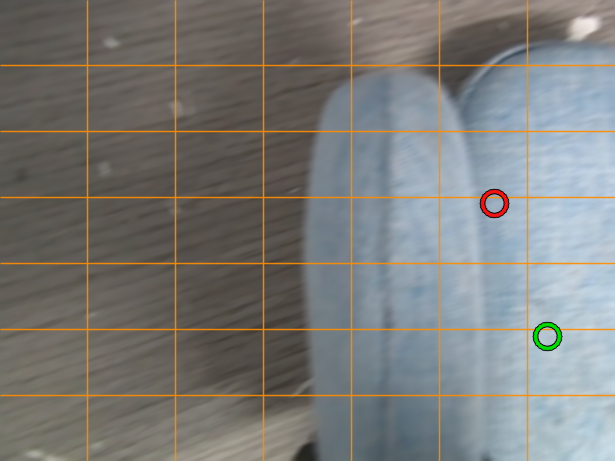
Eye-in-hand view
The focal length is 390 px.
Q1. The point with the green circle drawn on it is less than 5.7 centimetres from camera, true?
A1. no

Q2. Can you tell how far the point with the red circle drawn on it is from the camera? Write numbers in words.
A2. eight centimetres

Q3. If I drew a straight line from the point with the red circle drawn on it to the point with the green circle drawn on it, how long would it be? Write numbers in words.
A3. three centimetres

